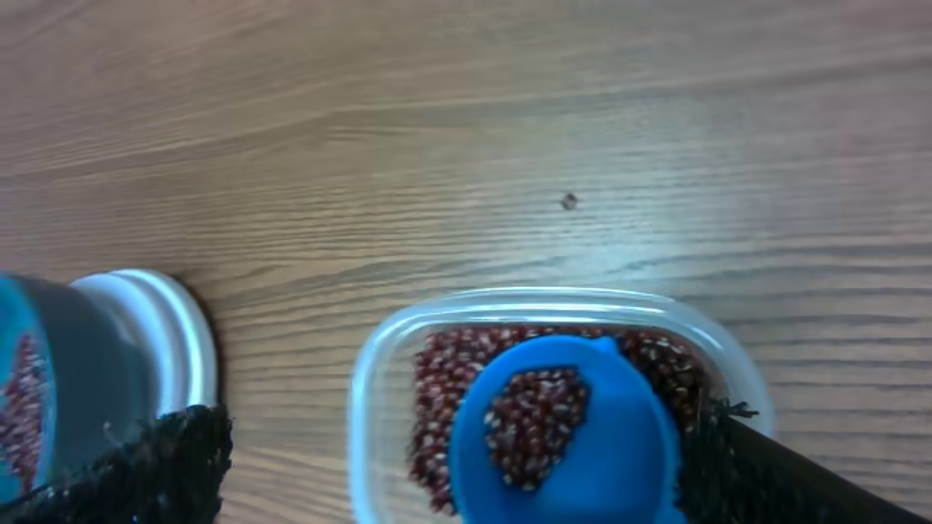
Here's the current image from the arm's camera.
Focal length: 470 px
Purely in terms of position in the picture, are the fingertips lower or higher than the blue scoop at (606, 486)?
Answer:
The fingertips are higher in the picture.
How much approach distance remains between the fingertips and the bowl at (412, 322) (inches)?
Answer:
That'd be 3.9 inches.
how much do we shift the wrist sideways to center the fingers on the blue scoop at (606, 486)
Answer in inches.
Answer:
For the blue scoop at (606, 486): 2.4 inches to the right.
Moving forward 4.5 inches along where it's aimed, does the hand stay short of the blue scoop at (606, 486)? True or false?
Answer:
False
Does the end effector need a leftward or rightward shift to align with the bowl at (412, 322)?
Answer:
left
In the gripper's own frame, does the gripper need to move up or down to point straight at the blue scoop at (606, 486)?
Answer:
In the gripper's frame, pointing straight at the blue scoop at (606, 486) requires the gripper to move down.
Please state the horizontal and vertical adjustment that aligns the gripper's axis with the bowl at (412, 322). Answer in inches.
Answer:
The in-plane displacement from the gripper axis to the bowl at (412, 322) amounts to 0.8 inches to the left and 1.4 inches down.
